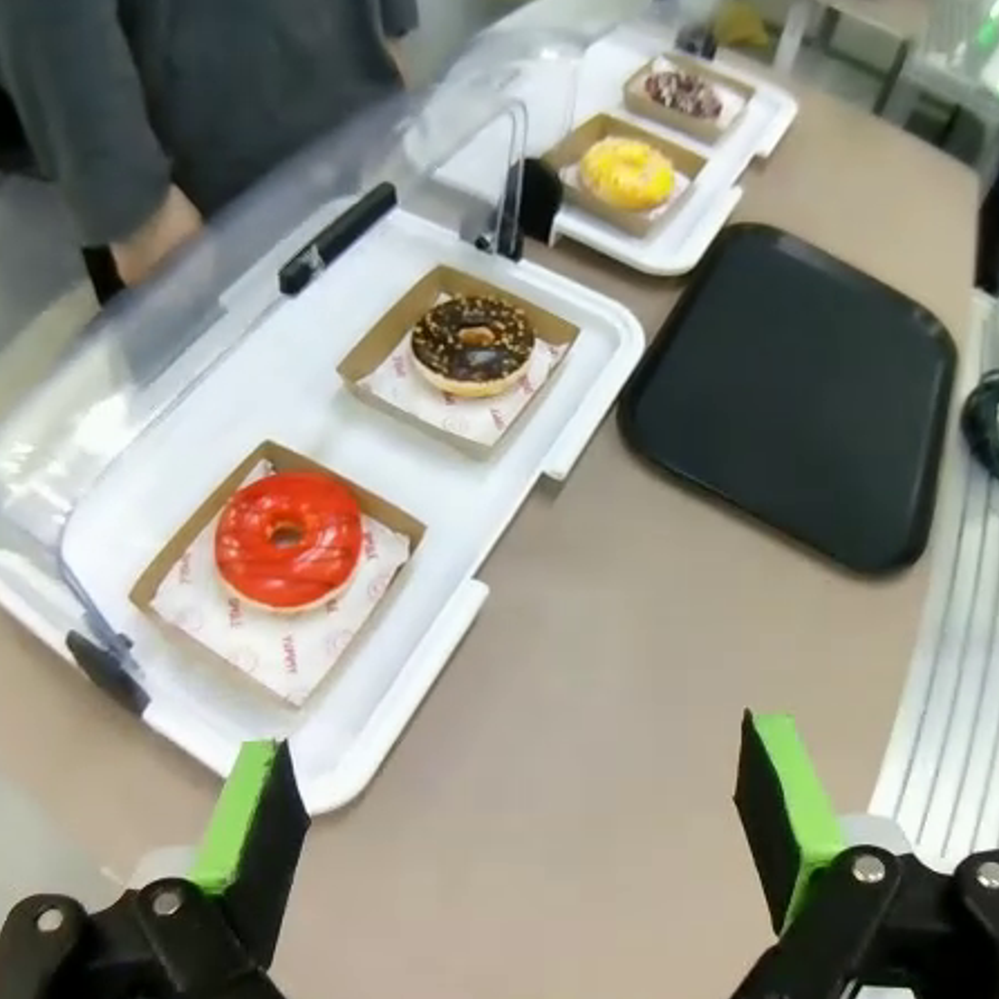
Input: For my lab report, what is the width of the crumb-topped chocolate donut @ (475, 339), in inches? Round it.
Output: Approx. 4 in
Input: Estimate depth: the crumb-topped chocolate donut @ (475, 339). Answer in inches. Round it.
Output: Approx. 24 in
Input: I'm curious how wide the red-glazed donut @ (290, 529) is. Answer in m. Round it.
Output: Approx. 0.09 m
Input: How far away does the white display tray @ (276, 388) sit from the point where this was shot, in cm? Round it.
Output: Approx. 59 cm
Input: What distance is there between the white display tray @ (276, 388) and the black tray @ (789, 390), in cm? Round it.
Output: Approx. 41 cm
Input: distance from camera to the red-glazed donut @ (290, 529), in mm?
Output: Approx. 498 mm
